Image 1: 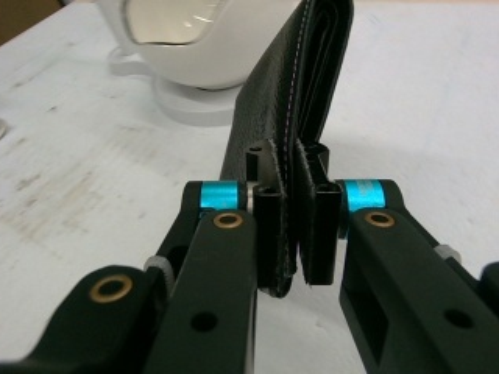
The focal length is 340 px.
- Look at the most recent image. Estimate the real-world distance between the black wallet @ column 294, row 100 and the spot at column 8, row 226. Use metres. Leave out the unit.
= 0.262
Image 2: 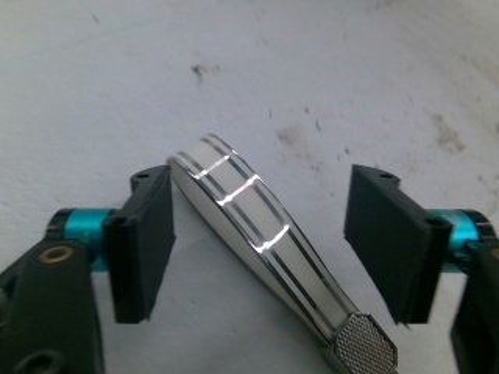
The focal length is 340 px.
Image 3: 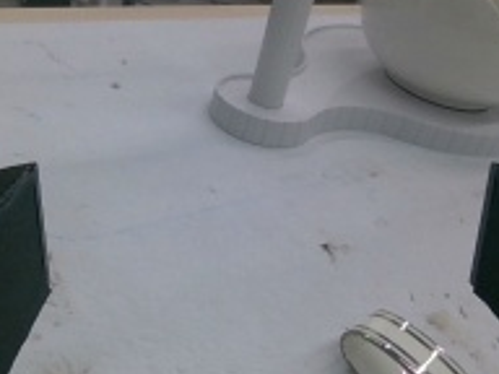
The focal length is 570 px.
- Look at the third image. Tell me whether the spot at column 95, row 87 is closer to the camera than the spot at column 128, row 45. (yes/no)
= Yes.
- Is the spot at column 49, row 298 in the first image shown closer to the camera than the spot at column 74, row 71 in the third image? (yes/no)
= Yes.
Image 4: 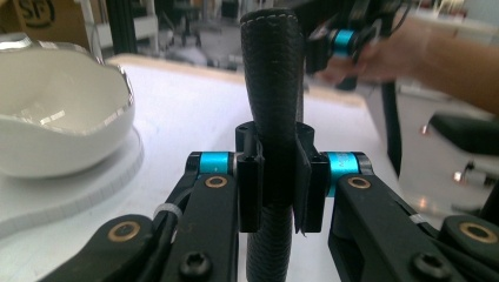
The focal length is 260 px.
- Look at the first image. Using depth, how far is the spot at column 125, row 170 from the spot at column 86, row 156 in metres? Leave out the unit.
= 0.053
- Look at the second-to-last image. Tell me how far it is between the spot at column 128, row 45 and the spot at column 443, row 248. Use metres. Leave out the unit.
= 0.233
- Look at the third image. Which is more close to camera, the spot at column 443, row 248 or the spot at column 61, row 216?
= spot at column 61, row 216
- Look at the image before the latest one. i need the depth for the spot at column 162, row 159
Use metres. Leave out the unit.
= 0.270
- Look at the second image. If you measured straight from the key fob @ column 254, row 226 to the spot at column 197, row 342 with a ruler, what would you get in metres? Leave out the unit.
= 0.038
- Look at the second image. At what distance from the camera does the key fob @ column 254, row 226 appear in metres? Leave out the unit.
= 0.099
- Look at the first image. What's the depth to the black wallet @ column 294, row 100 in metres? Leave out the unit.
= 0.102
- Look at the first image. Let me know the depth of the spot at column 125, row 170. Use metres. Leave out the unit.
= 0.270
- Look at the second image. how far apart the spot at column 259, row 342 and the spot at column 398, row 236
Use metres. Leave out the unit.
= 0.052
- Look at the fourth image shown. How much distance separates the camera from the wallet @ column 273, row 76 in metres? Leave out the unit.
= 0.087
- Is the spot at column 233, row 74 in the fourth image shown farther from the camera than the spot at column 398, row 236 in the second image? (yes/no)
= Yes.
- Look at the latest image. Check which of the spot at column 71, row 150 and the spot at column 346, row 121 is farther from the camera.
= spot at column 346, row 121
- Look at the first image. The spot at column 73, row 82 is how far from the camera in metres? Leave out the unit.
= 0.406
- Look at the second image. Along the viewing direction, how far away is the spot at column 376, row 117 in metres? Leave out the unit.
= 0.157
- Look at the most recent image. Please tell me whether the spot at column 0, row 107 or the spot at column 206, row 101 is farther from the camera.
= spot at column 206, row 101
